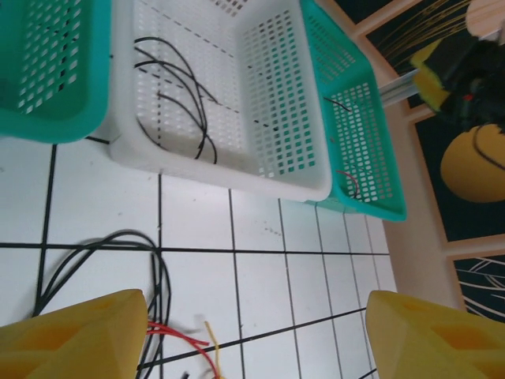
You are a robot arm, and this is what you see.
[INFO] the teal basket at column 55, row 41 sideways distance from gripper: 5.7 in left
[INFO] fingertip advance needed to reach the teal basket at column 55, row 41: 7.0 in
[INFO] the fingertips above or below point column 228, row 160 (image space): below
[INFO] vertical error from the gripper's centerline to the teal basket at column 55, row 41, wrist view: 2.8 in up
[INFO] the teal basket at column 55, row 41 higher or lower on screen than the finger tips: higher
